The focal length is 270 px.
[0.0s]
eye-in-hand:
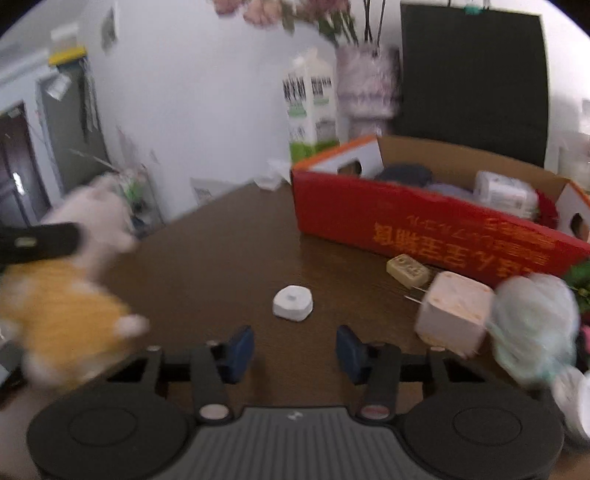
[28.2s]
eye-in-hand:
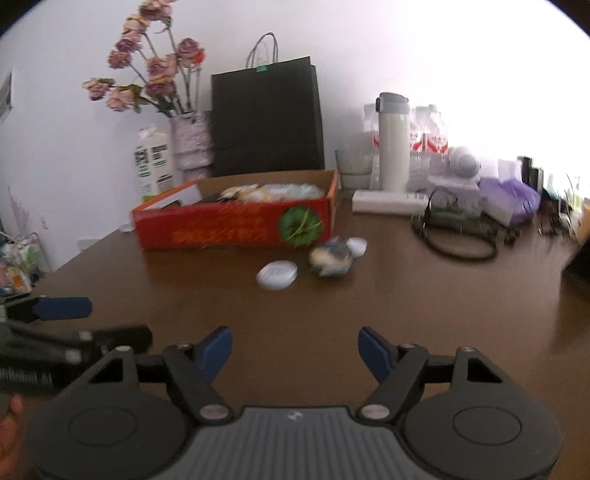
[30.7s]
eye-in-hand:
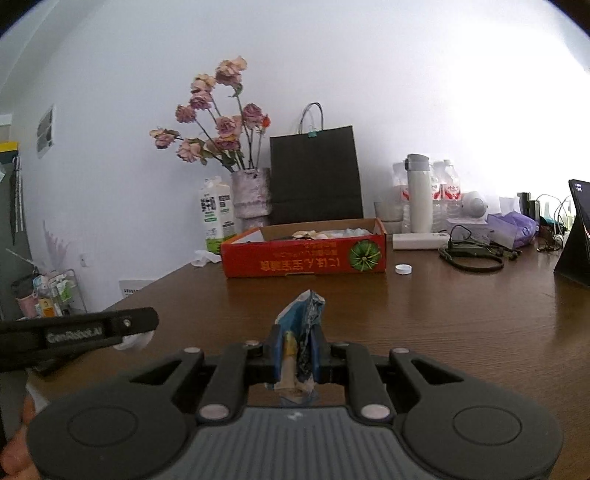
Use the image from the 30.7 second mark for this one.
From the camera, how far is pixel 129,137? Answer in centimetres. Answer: about 97.6 centimeters
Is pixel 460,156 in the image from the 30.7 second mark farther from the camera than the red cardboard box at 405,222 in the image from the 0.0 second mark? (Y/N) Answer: Y
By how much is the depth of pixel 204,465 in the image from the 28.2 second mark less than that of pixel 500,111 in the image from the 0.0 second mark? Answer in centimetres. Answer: 23.6 centimeters
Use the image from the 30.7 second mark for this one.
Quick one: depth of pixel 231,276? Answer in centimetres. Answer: about 55.7 centimeters
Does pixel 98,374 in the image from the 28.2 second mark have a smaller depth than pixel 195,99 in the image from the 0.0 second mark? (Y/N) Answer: Y
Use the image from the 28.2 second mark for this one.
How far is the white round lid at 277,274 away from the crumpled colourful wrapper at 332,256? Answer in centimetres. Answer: about 6.4 centimeters
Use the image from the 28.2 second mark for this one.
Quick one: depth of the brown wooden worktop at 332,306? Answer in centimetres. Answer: about 25.9 centimeters
